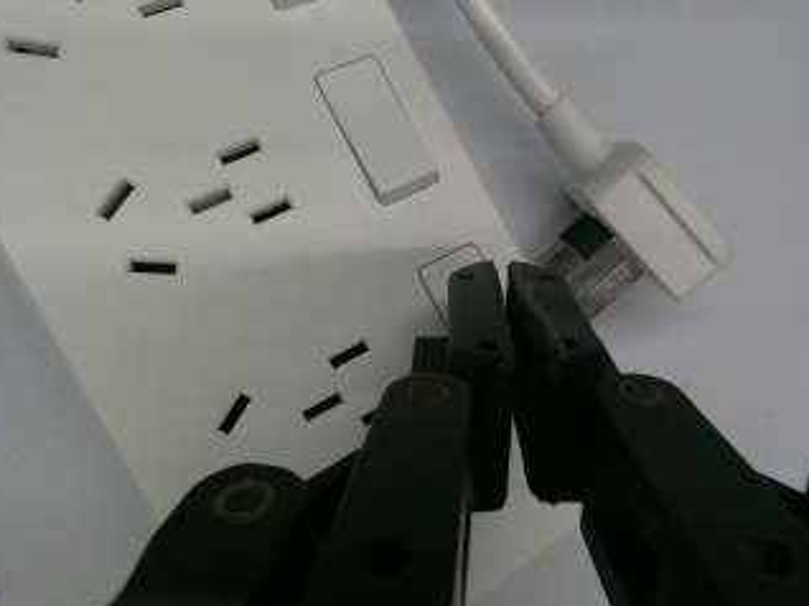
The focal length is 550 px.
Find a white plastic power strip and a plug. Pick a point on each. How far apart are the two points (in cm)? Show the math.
White plastic power strip: at (232, 271), depth: about 10.3 cm
Plug: at (639, 215), depth: about 11.8 cm
Gap in the image plane: about 8.2 cm
Depth gap = 11.8 - 10.3 = 1.5 cm
Total distance = sqrt(gap in the image plane^2 + depth gap^2) = sqrt(8.2^2 + 1.5^2) = 8.3 cm
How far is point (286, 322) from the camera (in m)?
0.105
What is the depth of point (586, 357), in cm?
7.4
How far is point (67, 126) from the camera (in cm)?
9.8
